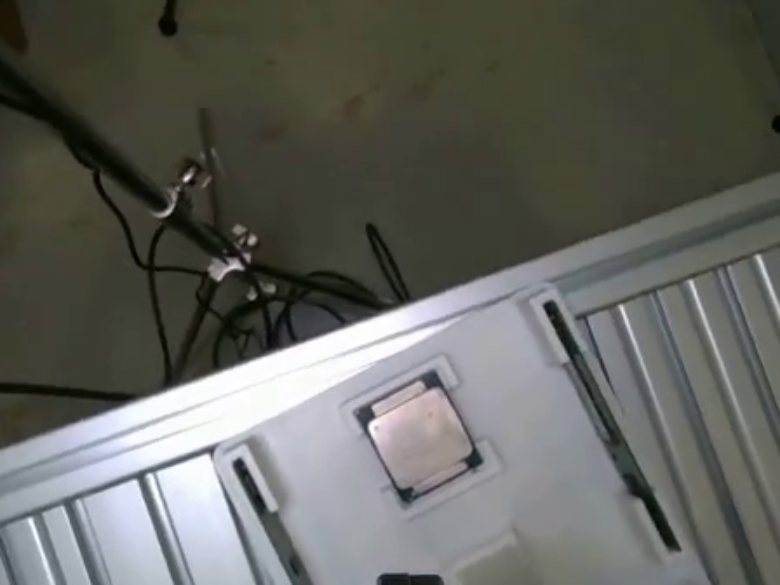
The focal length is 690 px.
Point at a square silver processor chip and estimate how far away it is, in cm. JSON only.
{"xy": [422, 443], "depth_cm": 33.2}
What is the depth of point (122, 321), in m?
1.200
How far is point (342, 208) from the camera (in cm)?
122.0
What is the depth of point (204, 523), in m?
0.348
